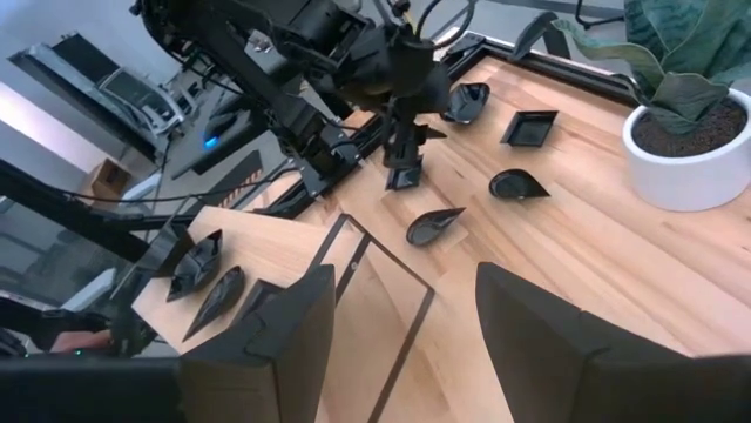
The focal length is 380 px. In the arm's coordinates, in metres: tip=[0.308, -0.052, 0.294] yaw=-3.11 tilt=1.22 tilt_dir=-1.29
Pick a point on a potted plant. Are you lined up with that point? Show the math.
Potted plant: at (684, 52)
Spot straight below the gripper: below the picture
Gap right in the picture ≈ 0.169 m
Gap up in the picture ≈ 0.215 m
Picture right, in the arm's axes = (cos(yaw), sin(yaw)) = (cos(-3.11), sin(-3.11)) = (-1.000, -0.032)
Picture up, in the arm's axes = (-sin(yaw), cos(yaw)) = (0.032, -1.000)
Move = gap right × picture right + gap up × picture up = 0.169 × (-1.000, -0.032) + 0.215 × (0.032, -1.000) = (-0.162, -0.220) m
Goal = tip + move = (0.308, -0.052) + (-0.162, -0.220) = (0.146, -0.272) m
Distance to move = √((-0.162)² + (-0.220)²) = 0.273 m
Lined up (within 0.02 m)? 0.273 ≥ 0.02, so no
